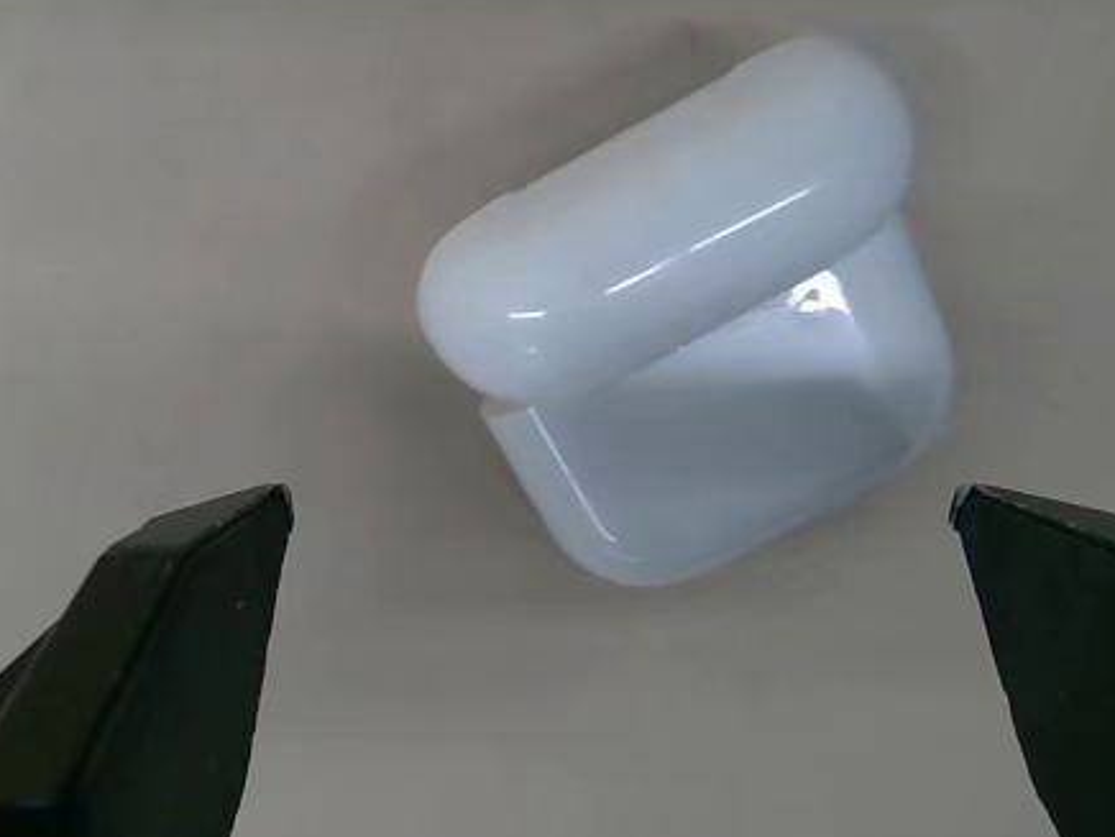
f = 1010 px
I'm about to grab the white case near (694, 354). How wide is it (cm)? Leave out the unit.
4.6
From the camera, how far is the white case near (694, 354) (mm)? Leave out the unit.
100
